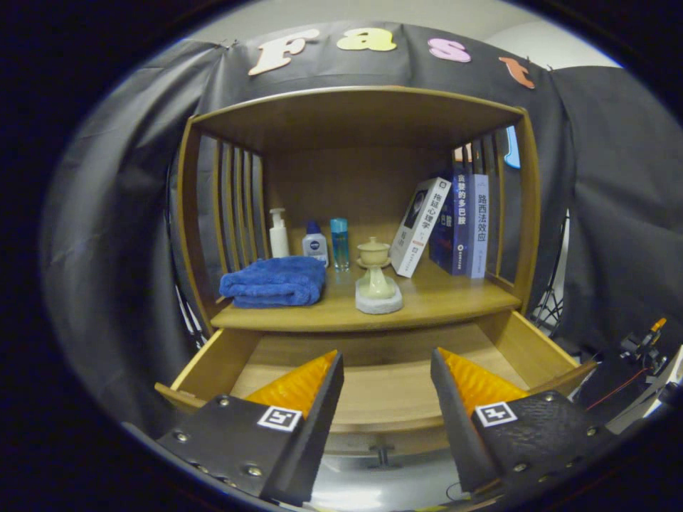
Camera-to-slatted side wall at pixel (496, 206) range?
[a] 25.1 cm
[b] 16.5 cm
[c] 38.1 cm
c
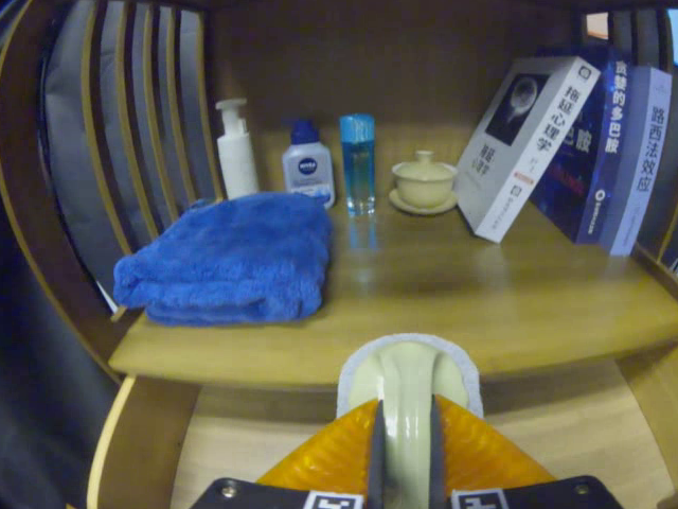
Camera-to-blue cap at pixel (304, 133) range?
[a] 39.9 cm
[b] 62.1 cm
a
